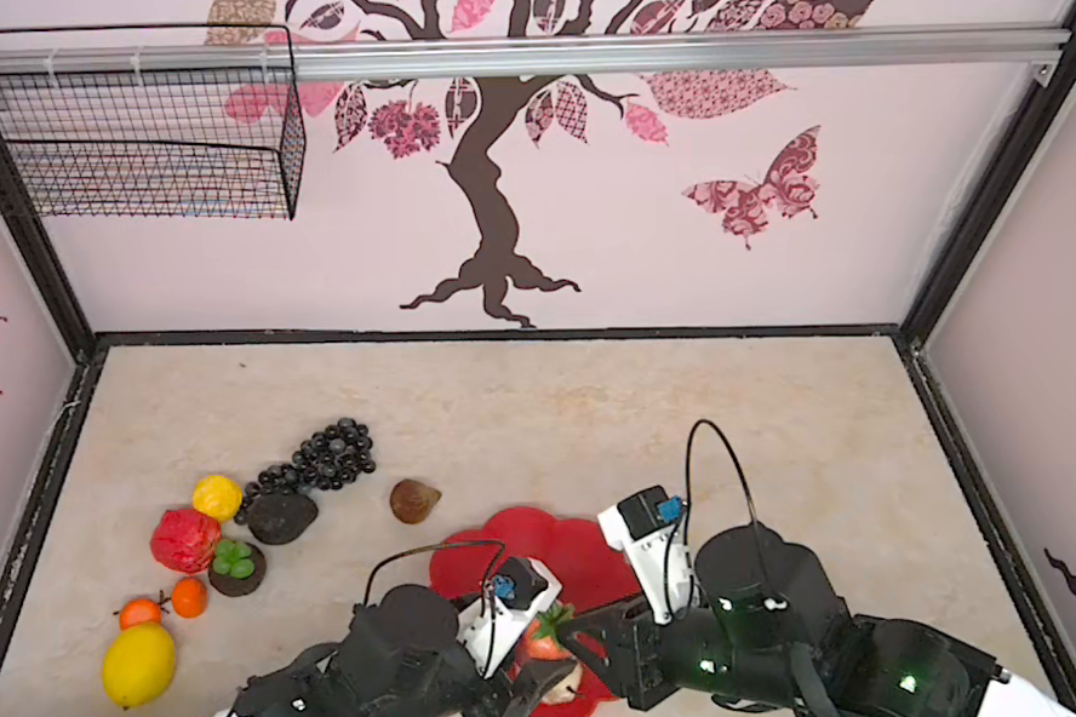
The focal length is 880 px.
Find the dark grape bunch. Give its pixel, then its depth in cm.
(341, 454), 105.8 cm
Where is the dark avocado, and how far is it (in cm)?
(278, 518), 98.5 cm
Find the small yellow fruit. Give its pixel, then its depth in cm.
(218, 495), 101.1 cm
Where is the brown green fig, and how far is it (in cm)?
(410, 500), 101.6 cm
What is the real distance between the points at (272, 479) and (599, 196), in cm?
54.7
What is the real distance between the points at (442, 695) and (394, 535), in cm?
38.2
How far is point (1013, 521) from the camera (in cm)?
108.8
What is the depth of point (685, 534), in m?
0.62
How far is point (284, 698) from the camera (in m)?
0.59
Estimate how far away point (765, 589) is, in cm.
50.9
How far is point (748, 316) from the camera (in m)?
1.25
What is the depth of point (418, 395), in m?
1.17
